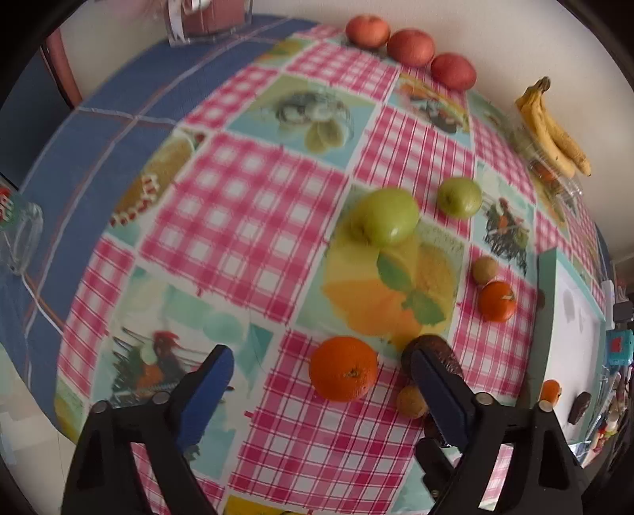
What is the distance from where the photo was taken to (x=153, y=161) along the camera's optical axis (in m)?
0.16

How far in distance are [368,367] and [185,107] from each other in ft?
0.92

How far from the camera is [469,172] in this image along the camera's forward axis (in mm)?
212

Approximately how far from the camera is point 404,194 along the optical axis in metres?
0.15

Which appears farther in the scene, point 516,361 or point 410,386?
point 516,361

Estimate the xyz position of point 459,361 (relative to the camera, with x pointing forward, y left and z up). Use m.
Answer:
(0.164, -0.111, -0.066)

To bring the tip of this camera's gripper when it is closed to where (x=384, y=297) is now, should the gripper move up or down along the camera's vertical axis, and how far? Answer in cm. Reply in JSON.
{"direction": "up", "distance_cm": 2.2}

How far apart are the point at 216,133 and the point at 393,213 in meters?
0.17

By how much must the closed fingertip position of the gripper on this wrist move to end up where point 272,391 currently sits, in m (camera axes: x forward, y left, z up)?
(0.007, 0.030, -0.035)

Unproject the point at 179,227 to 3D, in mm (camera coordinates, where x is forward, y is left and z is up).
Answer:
(149, 101, 37)

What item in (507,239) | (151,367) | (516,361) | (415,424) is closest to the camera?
(151,367)

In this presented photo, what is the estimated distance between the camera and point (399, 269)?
171 millimetres

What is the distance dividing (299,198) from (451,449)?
0.24 metres

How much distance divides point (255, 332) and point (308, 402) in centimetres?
5.6

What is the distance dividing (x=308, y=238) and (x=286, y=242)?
15 mm

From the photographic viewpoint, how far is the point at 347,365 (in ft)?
0.39

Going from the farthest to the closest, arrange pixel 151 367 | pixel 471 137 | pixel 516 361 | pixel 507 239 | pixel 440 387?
1. pixel 471 137
2. pixel 507 239
3. pixel 516 361
4. pixel 151 367
5. pixel 440 387

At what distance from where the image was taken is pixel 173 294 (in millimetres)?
140

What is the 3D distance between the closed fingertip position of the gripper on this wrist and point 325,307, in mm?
30

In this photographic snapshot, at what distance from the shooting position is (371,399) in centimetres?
14.7

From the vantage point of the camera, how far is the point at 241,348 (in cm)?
14.1

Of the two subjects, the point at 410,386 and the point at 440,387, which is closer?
the point at 440,387

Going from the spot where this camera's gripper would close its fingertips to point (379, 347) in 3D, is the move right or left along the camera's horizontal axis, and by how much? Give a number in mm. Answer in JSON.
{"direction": "right", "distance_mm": 40}

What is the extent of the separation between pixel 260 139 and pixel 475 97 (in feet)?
1.34

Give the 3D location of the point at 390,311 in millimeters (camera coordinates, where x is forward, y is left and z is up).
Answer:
(163, -48, -22)

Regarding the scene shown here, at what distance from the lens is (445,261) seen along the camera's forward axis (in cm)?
18.1

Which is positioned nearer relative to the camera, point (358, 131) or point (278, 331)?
point (278, 331)
